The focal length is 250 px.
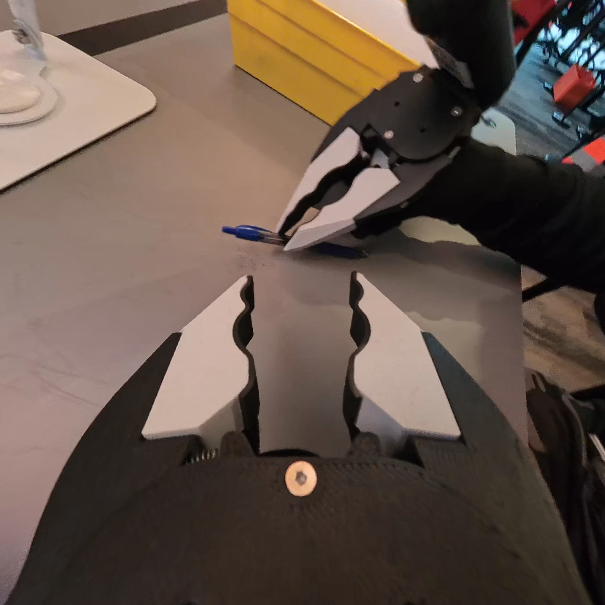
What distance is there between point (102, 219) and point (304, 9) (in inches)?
11.95

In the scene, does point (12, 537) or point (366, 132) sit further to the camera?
point (366, 132)

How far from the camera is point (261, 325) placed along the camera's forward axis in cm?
20.2

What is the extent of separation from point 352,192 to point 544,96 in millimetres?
5111

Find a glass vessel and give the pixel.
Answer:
(19, 65)

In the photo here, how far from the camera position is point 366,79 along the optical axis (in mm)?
291

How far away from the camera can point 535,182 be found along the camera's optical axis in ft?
0.743

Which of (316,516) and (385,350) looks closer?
(316,516)

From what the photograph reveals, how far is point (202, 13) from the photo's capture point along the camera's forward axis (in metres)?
0.405

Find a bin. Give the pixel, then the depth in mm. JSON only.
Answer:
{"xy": [311, 55], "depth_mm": 302}

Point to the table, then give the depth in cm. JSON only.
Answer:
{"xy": [131, 262], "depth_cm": 19.8}

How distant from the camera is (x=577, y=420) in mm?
267

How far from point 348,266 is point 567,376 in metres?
1.628

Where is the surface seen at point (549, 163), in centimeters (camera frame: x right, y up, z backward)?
(22.4, 12.7, -23.1)

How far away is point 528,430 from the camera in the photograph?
0.266 meters

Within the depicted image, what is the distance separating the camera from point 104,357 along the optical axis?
165 mm

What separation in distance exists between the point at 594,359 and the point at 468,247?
5.718ft

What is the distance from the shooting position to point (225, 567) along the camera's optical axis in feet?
0.128

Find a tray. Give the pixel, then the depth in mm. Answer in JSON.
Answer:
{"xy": [98, 98], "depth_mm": 259}

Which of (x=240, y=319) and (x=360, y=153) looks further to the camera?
(x=360, y=153)

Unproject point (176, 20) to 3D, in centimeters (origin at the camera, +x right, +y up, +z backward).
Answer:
(-18.5, 41.5, -37.4)
